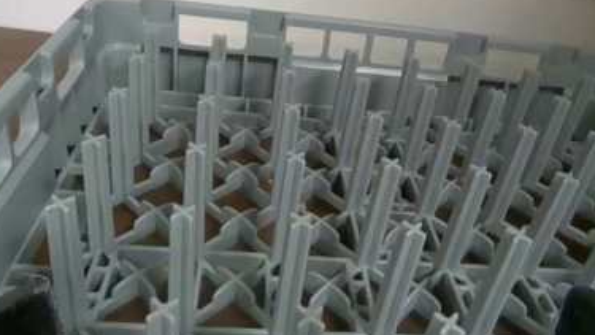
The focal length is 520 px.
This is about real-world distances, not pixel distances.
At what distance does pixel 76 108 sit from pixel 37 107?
0.069 meters

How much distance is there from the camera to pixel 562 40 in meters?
0.613

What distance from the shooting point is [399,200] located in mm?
399

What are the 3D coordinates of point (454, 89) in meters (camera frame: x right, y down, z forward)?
(0.148, -0.073, 0.477)

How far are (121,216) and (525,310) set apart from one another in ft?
0.855

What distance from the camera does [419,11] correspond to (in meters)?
0.590

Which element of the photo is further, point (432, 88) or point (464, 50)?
point (464, 50)

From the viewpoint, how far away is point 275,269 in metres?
0.319

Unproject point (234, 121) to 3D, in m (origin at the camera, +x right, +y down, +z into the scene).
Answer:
(-0.056, -0.042, 0.457)

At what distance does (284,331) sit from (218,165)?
15.3 cm

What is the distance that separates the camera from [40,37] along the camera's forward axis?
0.581m

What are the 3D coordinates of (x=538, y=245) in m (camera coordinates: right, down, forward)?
(0.159, 0.051, 0.343)

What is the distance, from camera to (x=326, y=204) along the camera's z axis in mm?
385

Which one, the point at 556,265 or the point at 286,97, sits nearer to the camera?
the point at 556,265

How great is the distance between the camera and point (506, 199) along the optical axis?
1.253ft

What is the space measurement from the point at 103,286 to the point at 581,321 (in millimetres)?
255

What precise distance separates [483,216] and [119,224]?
0.846 feet

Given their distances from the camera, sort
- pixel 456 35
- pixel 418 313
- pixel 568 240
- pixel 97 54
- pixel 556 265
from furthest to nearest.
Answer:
pixel 456 35 > pixel 97 54 > pixel 568 240 > pixel 556 265 > pixel 418 313

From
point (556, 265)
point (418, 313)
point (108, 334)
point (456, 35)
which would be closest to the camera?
point (108, 334)

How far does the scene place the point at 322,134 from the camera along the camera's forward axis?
46.0 cm

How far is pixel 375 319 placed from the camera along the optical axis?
282mm

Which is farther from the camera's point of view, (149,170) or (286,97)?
(286,97)

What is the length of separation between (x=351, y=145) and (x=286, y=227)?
5.40 inches
